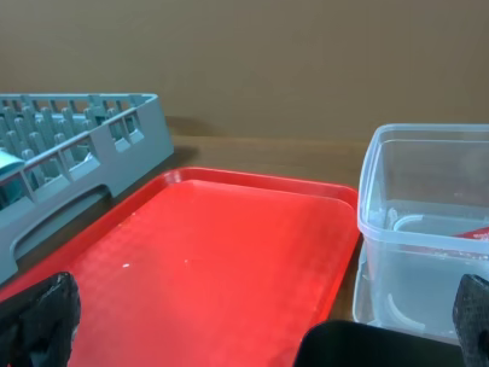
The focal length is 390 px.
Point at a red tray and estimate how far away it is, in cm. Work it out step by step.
Pixel: (207, 266)
Opposite edges: (31, 268), (346, 266)
Apparent size = sqrt((346 - 31)^2 + (268 - 266)^2) = 315 px
True size: about 31.6 cm
Depth = focal length * true size / apparent size = 390 * 31.6 / 315 = 39.1 cm
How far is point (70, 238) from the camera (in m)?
0.457
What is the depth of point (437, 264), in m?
0.242
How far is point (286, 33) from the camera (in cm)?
58.3
